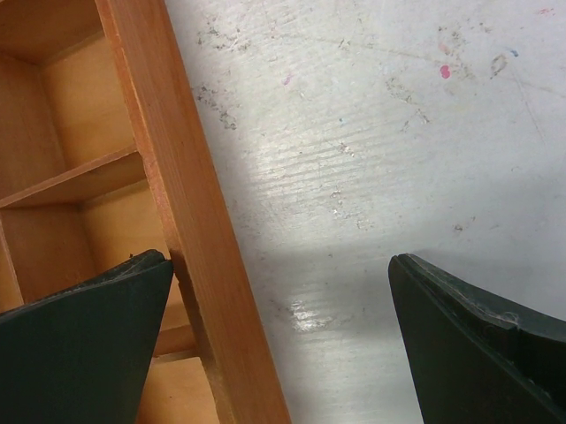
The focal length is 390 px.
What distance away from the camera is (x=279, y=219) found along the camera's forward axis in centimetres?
18.4

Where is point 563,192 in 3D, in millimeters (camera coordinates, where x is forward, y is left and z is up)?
(149, -111, 8)

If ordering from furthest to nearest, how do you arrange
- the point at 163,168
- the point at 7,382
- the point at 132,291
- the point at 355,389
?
the point at 355,389 > the point at 163,168 > the point at 132,291 > the point at 7,382

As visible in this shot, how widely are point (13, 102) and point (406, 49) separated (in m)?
0.19

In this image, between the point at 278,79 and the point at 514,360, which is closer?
the point at 514,360

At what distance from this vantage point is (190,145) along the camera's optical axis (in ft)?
0.58

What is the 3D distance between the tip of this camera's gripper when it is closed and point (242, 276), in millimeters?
44

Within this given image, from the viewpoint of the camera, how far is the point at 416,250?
16.7cm

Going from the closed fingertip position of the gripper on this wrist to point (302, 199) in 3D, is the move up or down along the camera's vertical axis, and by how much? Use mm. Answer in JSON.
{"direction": "up", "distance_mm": 24}

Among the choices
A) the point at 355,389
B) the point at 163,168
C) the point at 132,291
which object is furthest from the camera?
the point at 355,389

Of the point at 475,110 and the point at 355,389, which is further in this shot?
the point at 355,389

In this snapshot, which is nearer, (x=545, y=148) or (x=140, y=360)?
(x=140, y=360)

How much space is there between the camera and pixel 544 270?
153 mm

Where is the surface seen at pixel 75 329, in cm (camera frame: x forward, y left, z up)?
(8.4, 4.5, -2.6)

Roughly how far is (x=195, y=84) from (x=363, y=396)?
0.563 ft

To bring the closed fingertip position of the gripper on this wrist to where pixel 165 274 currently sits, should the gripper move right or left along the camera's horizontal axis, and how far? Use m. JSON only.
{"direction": "left", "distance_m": 0.042}

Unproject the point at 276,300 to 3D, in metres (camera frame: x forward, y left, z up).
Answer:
(0.187, 0.003, -0.043)

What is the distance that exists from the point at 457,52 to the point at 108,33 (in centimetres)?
14.1

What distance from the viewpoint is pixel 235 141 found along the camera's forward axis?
0.19m

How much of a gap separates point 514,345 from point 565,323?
1.8cm

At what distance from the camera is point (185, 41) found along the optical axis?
0.19 meters

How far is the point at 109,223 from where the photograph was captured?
209 mm

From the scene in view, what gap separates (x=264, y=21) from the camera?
0.18 metres

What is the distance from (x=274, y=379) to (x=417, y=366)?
87 millimetres

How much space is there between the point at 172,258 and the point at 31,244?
0.278 ft

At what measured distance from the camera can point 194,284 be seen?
14.6 cm

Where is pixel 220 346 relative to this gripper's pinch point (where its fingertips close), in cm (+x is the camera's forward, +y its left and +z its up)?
(0.0, 2.3, -3.4)
